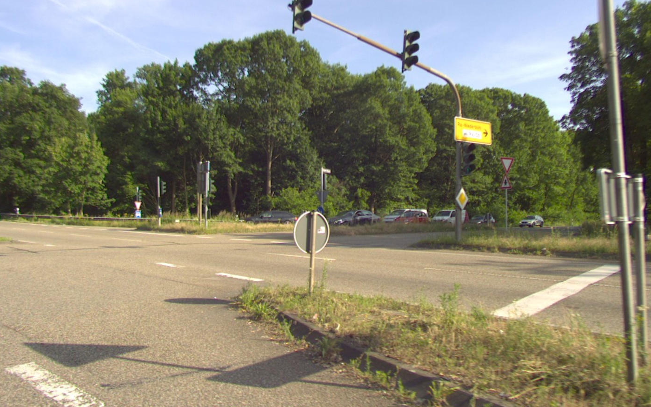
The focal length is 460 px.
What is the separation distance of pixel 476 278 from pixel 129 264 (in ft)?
27.7

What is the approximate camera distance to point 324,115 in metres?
74.4

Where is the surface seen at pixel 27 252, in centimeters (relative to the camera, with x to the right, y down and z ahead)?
(-1014, 162, 1556)

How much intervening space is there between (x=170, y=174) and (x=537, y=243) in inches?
2012

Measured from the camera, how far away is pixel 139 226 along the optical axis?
31.7 metres

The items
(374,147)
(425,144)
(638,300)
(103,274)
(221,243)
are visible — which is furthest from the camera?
(374,147)

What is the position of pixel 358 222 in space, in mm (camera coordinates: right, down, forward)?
(1852, 1036, 26427)

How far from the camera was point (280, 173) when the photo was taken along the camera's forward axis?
62775mm

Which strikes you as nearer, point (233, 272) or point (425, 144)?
point (233, 272)

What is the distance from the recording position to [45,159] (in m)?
57.5

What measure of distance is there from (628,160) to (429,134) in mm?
32234

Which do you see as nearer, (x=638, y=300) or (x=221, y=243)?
(x=638, y=300)

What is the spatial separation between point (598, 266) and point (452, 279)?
4003 millimetres

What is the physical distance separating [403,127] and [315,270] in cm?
6034

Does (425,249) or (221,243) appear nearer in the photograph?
(425,249)

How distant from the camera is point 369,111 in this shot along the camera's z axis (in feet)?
197

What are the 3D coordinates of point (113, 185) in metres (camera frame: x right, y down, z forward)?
(-26.00, -2.18, 56.38)

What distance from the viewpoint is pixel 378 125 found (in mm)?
60227

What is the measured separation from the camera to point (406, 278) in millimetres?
9399

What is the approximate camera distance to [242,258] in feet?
44.2

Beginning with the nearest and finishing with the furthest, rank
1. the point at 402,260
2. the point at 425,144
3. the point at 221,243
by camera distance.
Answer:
the point at 402,260, the point at 221,243, the point at 425,144

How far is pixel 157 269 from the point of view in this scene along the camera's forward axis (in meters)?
11.2

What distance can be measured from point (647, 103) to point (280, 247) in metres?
26.7
